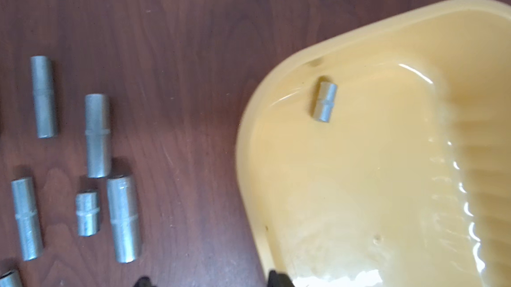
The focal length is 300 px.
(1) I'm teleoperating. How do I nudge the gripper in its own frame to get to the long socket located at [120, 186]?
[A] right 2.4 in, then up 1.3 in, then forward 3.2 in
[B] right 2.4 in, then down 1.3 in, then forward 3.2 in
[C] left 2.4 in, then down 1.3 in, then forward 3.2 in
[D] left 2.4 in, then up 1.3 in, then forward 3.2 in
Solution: [C]
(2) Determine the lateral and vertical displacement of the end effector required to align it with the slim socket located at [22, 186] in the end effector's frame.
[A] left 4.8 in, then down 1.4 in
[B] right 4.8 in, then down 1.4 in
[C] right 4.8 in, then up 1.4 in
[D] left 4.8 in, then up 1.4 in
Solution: [A]
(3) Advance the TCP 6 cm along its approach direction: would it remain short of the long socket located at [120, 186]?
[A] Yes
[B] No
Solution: [A]
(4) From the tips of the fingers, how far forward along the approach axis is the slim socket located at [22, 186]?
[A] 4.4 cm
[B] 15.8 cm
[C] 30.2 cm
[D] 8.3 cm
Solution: [D]
